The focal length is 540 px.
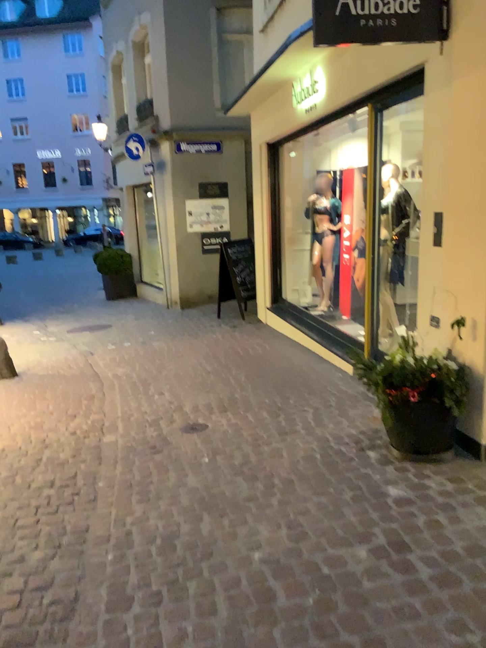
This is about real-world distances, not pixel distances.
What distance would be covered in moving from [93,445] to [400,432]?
6.41 feet

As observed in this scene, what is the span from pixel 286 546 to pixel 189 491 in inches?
29.2

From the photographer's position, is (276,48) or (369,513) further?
(276,48)

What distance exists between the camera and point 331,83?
14.7 feet

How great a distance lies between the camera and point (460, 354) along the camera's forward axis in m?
3.10

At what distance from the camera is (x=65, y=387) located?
494 centimetres

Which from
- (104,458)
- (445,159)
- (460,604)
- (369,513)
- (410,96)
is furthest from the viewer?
(410,96)

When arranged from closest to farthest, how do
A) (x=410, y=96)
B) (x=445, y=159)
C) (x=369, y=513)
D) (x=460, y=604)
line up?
(x=460, y=604), (x=369, y=513), (x=445, y=159), (x=410, y=96)

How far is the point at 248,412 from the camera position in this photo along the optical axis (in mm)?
4016

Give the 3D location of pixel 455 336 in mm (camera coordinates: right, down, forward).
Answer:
(1250, 116, 3139)

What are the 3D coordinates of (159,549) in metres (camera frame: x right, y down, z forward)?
(-0.36, 1.00, 2.32)

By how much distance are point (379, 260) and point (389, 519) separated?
2.44m

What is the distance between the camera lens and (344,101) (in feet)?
14.7

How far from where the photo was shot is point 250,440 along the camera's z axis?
3.47 meters

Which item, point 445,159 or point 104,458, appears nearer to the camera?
point 445,159

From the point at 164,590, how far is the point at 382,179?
11.1 ft

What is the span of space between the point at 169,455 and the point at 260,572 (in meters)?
1.33

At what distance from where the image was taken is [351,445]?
10.7ft

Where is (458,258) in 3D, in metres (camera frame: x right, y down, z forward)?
(1.22, -0.33, 3.03)

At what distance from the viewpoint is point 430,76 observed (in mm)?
3145

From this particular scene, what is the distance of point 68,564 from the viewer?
7.34 feet

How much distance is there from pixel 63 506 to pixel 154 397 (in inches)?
72.3

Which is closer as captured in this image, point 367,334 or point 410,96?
point 410,96
